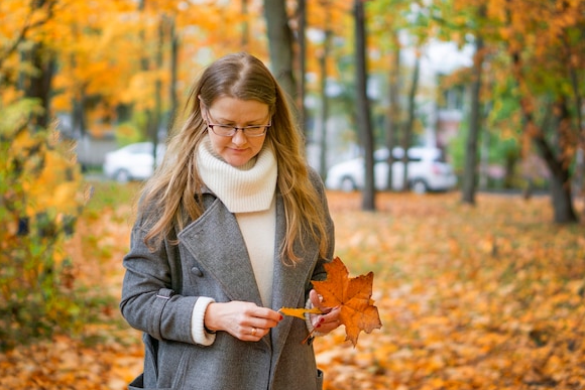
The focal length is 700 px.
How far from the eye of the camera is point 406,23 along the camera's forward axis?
11830mm

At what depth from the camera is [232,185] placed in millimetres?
2115

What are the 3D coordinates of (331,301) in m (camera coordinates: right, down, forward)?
(0.12, 0.32, 2.09)

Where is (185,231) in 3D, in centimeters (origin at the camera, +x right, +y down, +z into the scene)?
(-32, 11, 209)

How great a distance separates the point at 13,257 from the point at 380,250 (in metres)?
6.93

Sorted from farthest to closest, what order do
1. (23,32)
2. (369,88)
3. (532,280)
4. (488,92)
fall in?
(369,88) > (488,92) > (532,280) > (23,32)

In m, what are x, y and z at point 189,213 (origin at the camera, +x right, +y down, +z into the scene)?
(-0.32, 0.06, 2.13)

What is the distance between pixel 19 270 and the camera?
15.5ft

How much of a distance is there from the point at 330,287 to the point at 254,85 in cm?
65

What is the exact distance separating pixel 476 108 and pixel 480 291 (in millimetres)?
10643

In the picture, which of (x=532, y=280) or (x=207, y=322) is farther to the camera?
(x=532, y=280)

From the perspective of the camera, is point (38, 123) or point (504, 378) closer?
point (504, 378)

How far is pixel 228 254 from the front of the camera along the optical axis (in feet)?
6.87

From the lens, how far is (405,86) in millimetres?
30534

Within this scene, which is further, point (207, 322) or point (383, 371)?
point (383, 371)

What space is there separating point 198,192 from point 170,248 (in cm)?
19

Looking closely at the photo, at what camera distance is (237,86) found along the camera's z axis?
2.08m

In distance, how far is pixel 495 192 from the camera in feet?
87.0

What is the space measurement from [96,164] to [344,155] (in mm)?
14317

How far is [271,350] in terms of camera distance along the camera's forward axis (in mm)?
2136

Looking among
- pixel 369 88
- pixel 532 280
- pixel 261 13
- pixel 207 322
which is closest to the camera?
pixel 207 322

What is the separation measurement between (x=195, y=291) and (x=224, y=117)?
1.77ft

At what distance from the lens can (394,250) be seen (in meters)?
10.9
